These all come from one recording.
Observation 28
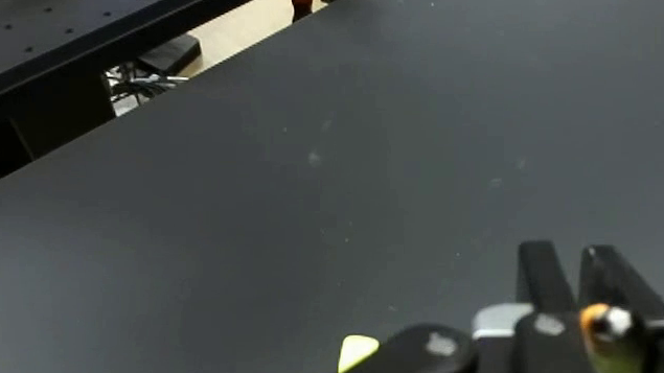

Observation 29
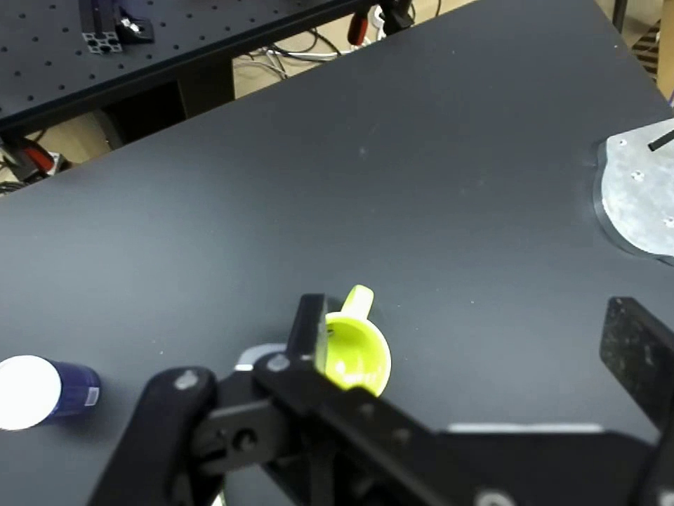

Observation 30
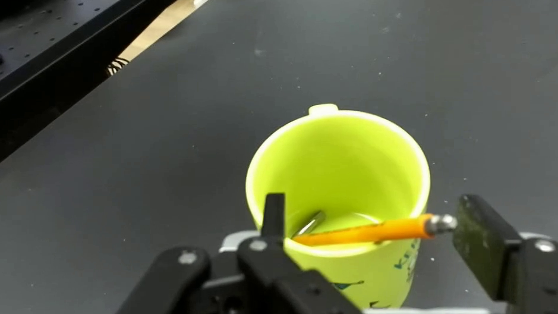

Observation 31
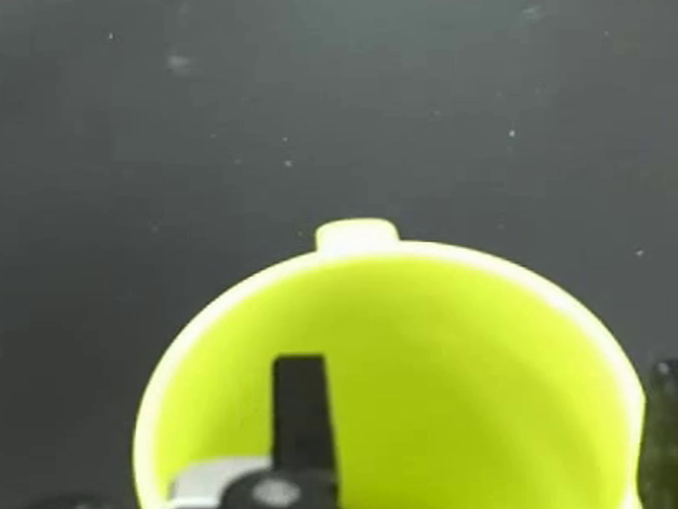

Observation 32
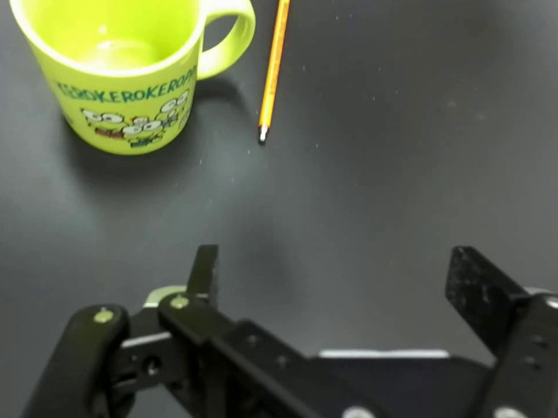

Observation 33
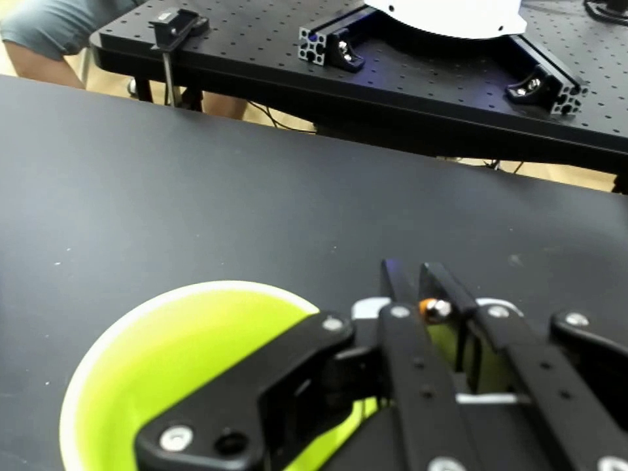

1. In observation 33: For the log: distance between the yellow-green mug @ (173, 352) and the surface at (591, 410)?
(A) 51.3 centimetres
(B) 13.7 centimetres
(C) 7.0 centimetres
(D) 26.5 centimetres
(B)
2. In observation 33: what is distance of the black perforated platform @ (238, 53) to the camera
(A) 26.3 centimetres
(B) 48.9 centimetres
(B)
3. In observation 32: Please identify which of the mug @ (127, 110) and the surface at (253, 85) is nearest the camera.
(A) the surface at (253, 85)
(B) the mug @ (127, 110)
(B)
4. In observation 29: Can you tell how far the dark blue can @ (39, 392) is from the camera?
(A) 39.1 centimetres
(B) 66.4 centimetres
(A)
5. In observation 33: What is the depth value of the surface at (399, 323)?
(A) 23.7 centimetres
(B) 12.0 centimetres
(B)
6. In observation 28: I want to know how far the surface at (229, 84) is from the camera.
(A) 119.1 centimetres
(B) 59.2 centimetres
(B)
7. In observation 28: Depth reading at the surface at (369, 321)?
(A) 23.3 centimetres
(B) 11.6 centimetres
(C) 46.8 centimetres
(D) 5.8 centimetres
(C)
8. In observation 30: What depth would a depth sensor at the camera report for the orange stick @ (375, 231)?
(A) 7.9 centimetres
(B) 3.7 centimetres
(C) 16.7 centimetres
(C)
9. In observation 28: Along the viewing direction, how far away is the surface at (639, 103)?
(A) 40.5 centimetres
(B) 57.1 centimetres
(B)
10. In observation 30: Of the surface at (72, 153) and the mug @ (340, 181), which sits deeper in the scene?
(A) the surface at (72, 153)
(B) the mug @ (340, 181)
(A)
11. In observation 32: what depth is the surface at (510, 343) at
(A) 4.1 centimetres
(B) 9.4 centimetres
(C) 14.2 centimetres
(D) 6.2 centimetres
(B)
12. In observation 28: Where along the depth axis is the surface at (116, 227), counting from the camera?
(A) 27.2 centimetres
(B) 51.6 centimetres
(B)
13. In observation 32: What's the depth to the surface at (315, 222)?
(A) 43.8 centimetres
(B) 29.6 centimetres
(B)
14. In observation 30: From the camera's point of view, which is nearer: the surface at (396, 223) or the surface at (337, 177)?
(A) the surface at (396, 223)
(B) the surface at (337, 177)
(A)
